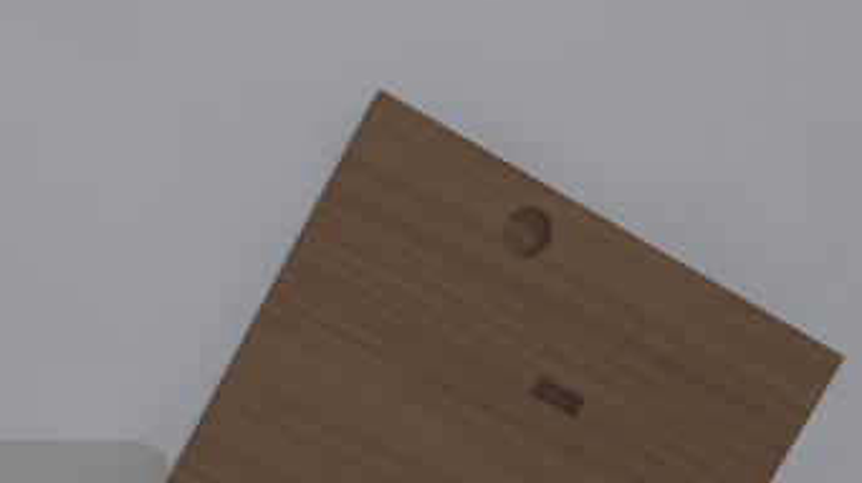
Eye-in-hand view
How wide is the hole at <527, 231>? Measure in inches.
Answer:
0.5 inches
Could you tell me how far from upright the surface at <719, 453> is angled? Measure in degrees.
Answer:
90°
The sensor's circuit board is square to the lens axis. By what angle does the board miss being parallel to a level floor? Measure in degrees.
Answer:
11°
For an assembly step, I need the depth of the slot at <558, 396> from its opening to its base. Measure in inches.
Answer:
0.3 inches
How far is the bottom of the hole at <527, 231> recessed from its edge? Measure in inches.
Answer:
0.3 inches
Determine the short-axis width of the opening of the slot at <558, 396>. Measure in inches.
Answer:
0.2 inches
